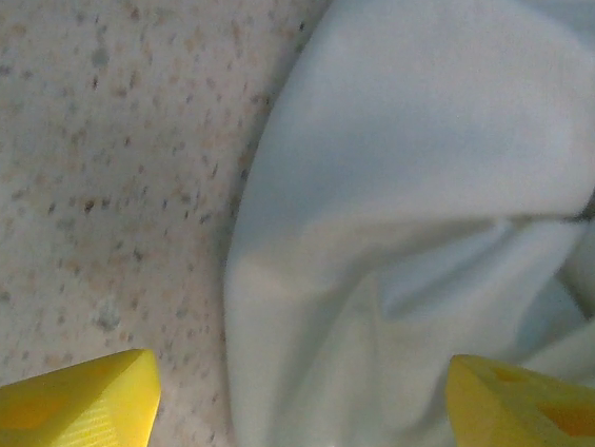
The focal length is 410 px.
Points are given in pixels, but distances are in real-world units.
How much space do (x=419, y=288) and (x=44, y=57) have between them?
0.406 ft

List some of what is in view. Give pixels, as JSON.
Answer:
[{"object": "shirt", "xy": [422, 182]}]

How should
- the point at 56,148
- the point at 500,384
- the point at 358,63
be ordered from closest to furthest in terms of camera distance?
the point at 500,384
the point at 56,148
the point at 358,63

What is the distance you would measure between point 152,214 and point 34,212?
0.097 ft

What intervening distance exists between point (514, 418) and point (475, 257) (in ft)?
0.248

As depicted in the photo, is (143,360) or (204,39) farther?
(204,39)

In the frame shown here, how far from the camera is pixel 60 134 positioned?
0.105 m

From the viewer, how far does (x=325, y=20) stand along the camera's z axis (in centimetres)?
12.3

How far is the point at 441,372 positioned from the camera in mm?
133

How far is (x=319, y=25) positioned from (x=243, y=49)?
2.4 cm

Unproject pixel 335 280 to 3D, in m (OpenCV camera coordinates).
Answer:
(0.012, 0.019, 0.135)

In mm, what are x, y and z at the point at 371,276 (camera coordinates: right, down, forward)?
(24, 18, 135)

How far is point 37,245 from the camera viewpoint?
4.24 inches

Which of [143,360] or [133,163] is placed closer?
[143,360]

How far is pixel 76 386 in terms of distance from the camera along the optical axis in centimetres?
7.2

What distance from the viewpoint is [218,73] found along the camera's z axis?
0.117 metres

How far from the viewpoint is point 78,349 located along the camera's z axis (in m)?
0.116

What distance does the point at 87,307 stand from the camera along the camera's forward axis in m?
0.115
